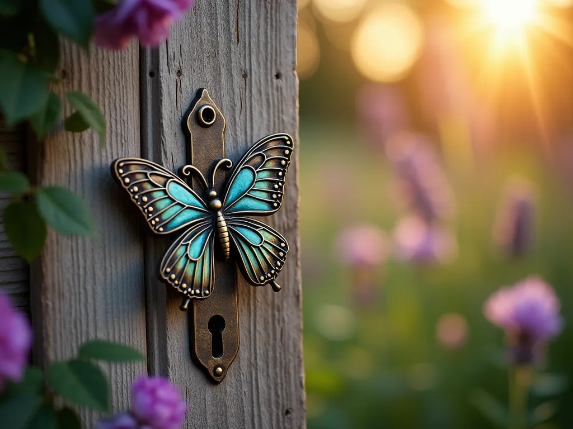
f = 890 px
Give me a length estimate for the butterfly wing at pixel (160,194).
around 5.3 cm
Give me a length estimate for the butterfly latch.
around 16.5 cm
